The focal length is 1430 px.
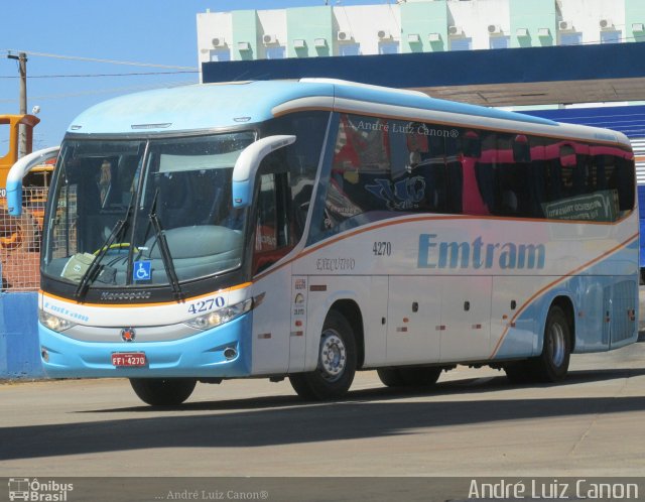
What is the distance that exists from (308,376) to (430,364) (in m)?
2.39

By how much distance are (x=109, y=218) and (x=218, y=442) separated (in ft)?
13.2

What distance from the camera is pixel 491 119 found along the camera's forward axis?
61.9 feet

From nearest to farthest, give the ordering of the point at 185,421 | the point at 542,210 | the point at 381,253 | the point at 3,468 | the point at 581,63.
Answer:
1. the point at 3,468
2. the point at 185,421
3. the point at 381,253
4. the point at 542,210
5. the point at 581,63

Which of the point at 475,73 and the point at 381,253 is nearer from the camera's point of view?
the point at 381,253

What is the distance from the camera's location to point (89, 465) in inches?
394

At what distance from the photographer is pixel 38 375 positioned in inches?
854

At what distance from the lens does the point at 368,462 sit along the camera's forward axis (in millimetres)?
9945

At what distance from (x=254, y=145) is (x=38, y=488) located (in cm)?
606

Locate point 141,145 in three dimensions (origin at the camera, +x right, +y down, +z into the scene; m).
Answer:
(-1.88, -1.09, 14.81)

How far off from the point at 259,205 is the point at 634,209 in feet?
31.9

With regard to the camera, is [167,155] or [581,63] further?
[581,63]

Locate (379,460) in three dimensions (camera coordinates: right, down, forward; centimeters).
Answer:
(40, 147, 1005)

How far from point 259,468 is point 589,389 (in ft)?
29.5

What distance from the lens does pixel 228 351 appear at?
1410 centimetres

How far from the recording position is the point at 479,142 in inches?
729

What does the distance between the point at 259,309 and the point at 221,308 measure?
45cm

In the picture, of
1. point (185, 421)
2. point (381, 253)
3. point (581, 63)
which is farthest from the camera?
point (581, 63)

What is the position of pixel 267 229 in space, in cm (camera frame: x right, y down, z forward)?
(-56, -22, 1452)

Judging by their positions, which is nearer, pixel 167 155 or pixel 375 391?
pixel 167 155

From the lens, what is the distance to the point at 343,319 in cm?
1577

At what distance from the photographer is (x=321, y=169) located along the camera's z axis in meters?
15.3

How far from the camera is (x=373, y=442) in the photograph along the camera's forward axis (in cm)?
1124
